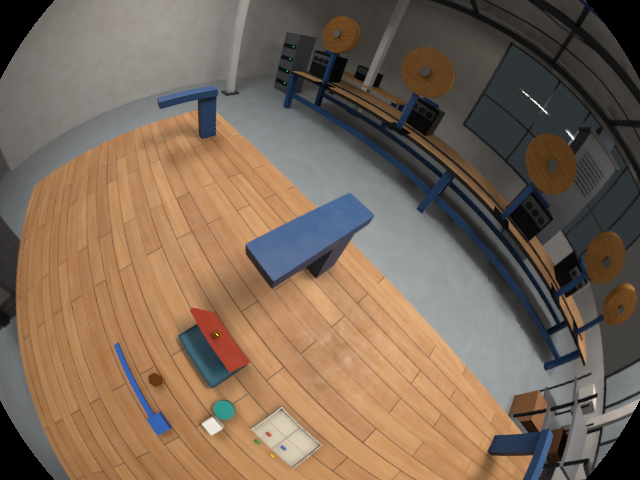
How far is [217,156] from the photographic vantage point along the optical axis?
3.408 ft

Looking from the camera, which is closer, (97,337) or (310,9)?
(97,337)

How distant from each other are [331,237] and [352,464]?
72.5 cm

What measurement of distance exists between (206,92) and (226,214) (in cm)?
73.4

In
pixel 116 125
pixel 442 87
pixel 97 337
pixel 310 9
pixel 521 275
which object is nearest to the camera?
pixel 97 337

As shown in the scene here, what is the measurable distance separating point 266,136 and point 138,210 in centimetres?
237.2

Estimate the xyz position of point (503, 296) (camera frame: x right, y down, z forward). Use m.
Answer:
(2.595, 0.799, 2.200)

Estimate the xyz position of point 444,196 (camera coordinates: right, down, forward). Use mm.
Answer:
(2077, -726, 3139)

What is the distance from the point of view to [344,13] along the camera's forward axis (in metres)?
3.996

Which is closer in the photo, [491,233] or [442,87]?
[442,87]

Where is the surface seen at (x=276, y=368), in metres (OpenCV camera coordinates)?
(-0.132, 0.389, 0.565)

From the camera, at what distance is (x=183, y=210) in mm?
788

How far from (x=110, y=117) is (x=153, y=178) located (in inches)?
160.41

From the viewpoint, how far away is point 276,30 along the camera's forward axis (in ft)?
11.867

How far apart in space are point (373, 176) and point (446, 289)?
1713 mm

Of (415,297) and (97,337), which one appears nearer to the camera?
(97,337)

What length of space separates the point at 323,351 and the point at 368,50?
26.968 ft

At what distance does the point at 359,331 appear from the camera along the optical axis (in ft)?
2.316

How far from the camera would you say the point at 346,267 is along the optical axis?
0.850 meters

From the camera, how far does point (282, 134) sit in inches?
111.31

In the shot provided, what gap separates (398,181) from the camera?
9.537 feet

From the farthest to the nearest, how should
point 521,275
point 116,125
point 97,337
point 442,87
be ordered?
1. point 521,275
2. point 116,125
3. point 442,87
4. point 97,337

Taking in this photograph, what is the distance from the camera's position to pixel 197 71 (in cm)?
334.9
